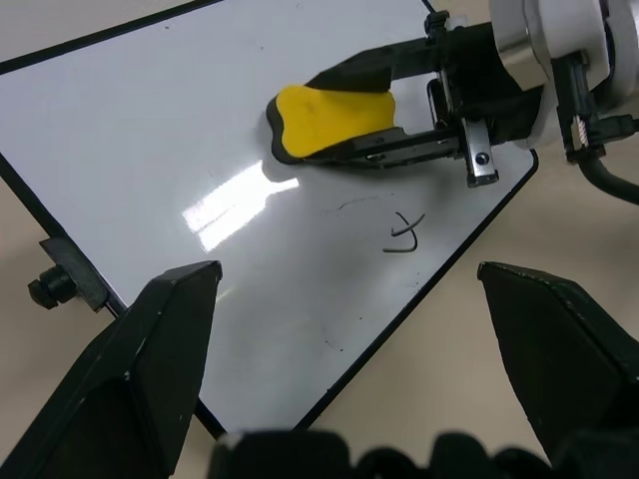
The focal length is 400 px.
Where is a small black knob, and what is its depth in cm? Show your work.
Pixel: (54, 288)
Endpoints: (42, 273), (61, 302)
Size in the image = sqrt((61 - 42)^2 + (302 - 273)^2) = 35 px
Real size ≈ 1.3 cm
Depth = focal length * real size / size in the image = 400 * 1.3 / 35 = 14.9 cm
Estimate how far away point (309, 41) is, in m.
0.229
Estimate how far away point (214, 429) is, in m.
0.159
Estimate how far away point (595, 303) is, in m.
0.073
